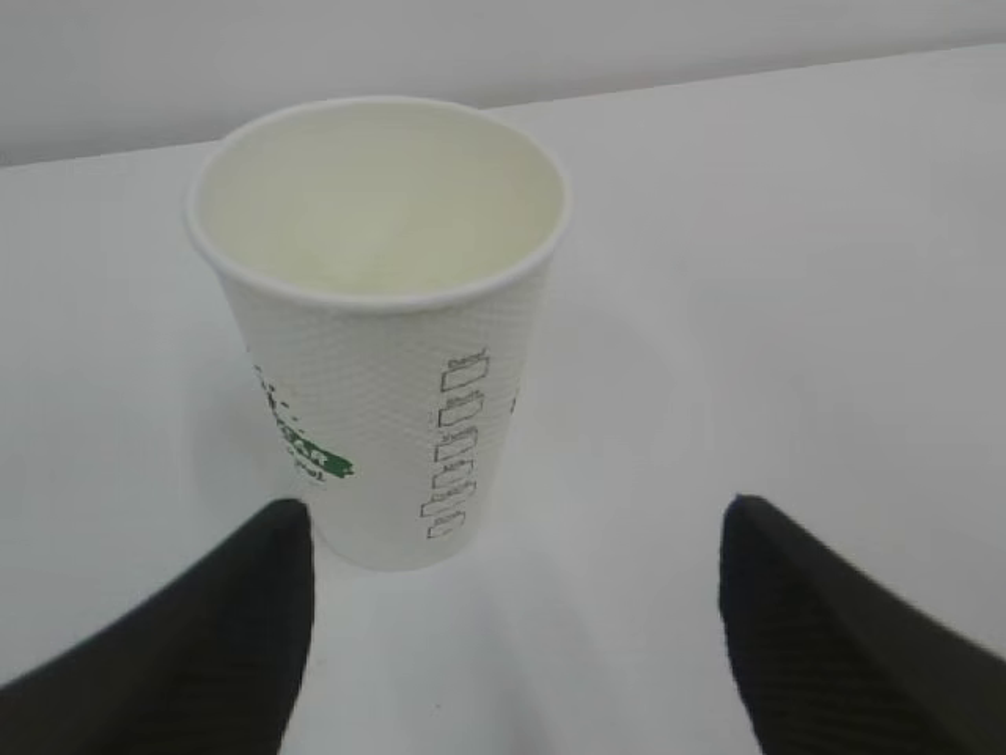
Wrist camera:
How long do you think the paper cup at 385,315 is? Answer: 10.2 cm
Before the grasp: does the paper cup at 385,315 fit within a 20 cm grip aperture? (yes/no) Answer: yes
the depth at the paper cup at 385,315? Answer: 14.6 cm
